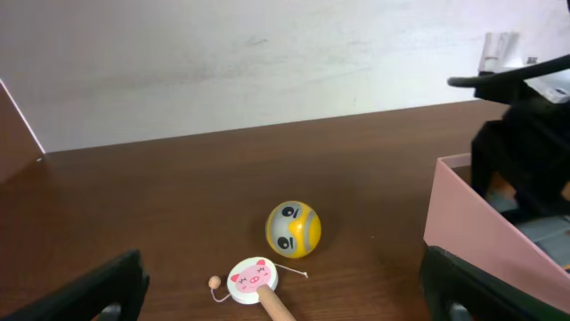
Work out where to send the fingers, relative to themselves, to reach the wooden handle at (270, 300).
Answer:
left: 14 mm / down: 153 mm / forward: 106 mm
Robot self-check: advance 200 mm in gripper direction; still short of the pig-faced rattle drum at (252, 279)? Reply YES or NO.
Answer:
NO
What is the projected distance from the fingertips to the yellow face ball at (294, 222) along the approach direction?
Answer:
156 mm
What's the image-vertical offset of the pig-faced rattle drum at (252, 279) from the gripper's line in the wrist camera?
Answer:
down: 154 mm
If I wanted my jaws lined up with the yellow face ball at (294, 222), how far would I slide sideways?
Answer:
right: 8 mm
